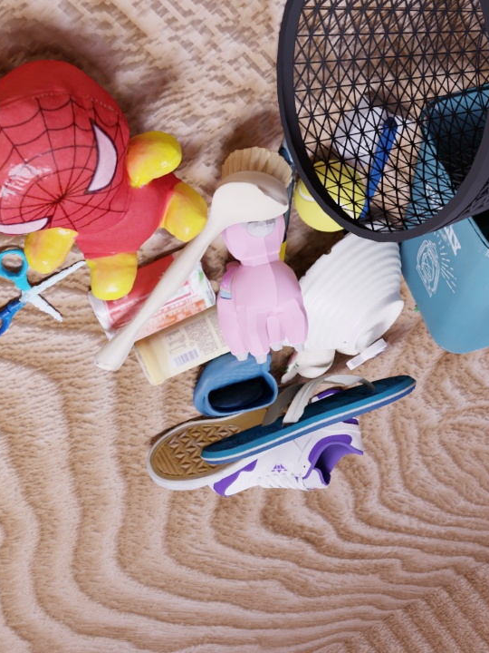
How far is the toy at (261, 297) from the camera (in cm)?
79.6
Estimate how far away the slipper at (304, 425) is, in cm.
102.7
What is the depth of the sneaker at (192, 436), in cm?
110.9
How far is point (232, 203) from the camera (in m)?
0.710
